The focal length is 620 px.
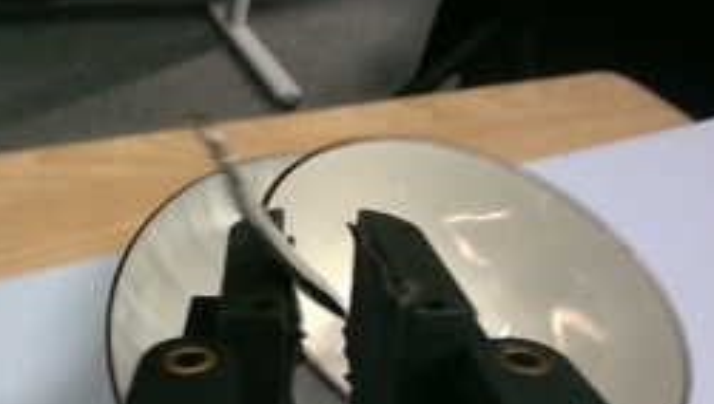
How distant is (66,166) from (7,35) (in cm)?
140.7

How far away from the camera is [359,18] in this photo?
204.3 centimetres

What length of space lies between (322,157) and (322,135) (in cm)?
18.1

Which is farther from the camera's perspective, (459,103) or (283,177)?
(459,103)

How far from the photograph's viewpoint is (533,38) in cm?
141.3

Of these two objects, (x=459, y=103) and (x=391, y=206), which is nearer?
(x=391, y=206)

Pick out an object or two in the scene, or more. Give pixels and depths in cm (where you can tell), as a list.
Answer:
- bowl (496, 257): 21.2 cm
- spoon handle (265, 223)

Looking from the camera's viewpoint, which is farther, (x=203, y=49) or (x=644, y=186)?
(x=203, y=49)

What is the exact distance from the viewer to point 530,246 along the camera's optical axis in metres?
0.208

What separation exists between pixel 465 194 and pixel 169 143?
174mm

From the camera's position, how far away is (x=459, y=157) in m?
0.210

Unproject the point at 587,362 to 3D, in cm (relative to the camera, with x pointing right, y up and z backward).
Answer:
(6.6, -4.7, -18.9)

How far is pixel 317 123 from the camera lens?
0.375m

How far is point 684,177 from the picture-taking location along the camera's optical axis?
0.408 metres

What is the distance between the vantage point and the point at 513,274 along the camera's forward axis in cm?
20.9

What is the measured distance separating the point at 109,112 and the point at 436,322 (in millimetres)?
1370

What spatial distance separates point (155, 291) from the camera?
0.636 feet

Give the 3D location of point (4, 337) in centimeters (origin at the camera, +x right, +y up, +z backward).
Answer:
(-11.7, -4.5, -18.7)
